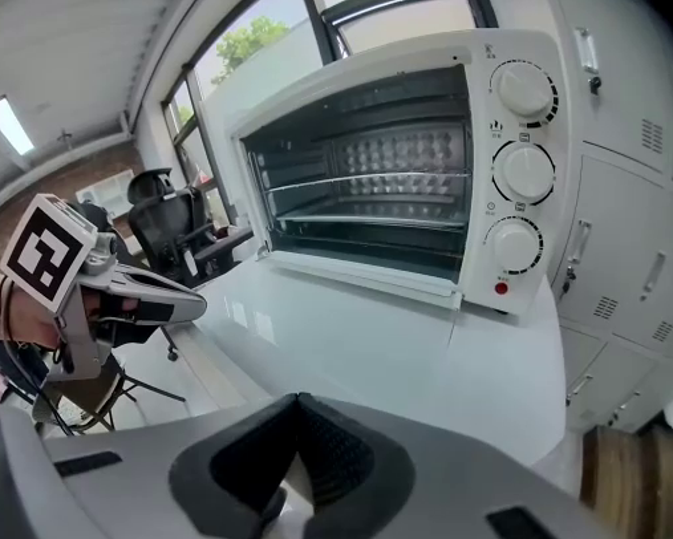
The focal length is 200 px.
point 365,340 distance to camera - 8 inches
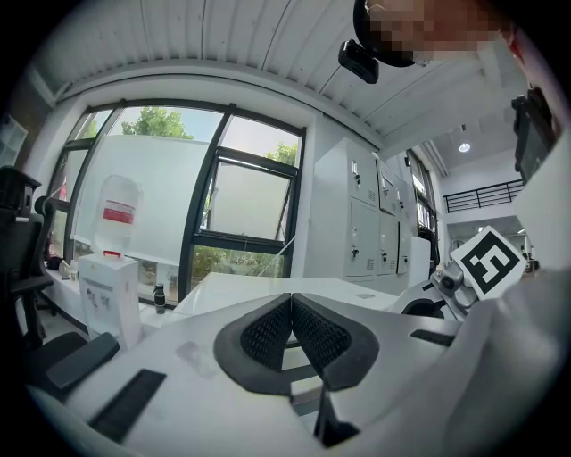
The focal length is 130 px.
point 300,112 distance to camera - 50 inches
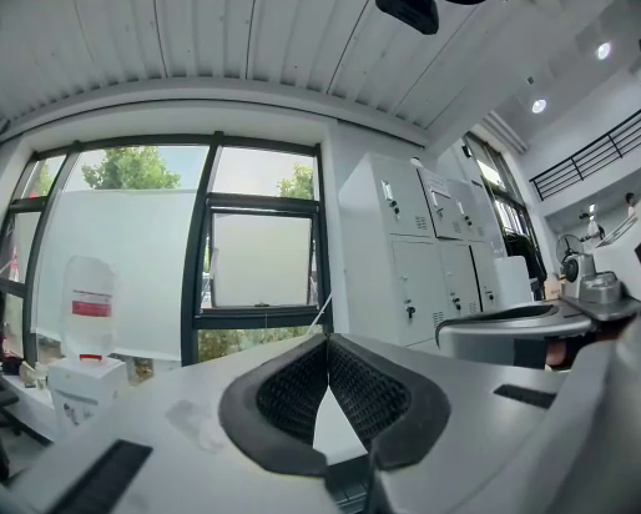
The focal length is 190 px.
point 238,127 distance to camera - 53 inches
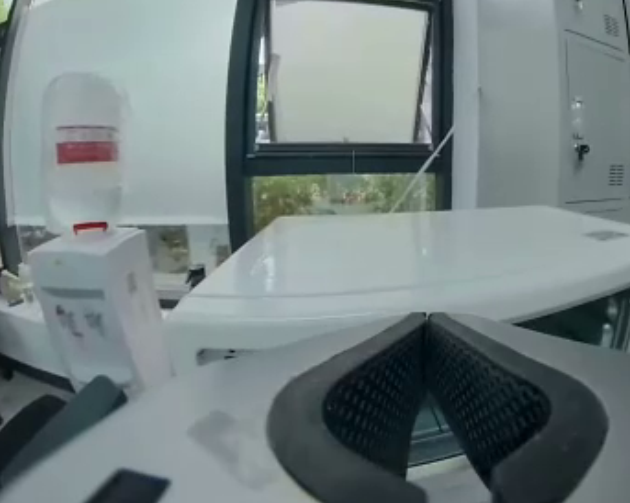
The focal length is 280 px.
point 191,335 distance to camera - 6 inches
